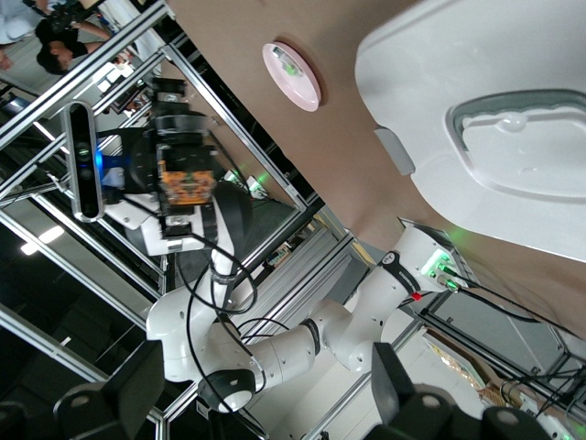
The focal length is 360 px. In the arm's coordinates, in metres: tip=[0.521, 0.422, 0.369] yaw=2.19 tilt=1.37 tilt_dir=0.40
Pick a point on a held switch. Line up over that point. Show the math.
Held switch: at (185, 180)
Where the gripper would land: (554, 60)
Offset right in the picture ≈ -0.152 m
Offset up in the picture ≈ -0.141 m
Picture right, in the arm's axes = (cos(yaw), sin(yaw)) = (cos(2.19), sin(2.19)) = (-0.580, 0.814)
Picture up, in the arm's axes = (-sin(yaw), cos(yaw)) = (-0.814, -0.580)
Move = offset right × picture right + offset up × picture up = -0.152 × (-0.580, 0.814) + (-0.141) × (-0.814, -0.580) = (0.203, -0.042) m
Target = tip + move = (0.521, 0.422) + (0.203, -0.042) = (0.724, 0.380) m
Length of the move = √(0.203² + (-0.042)²) = 0.207 m
Lined up already (within 0.02 m)? 0.207 ≥ 0.02, so no
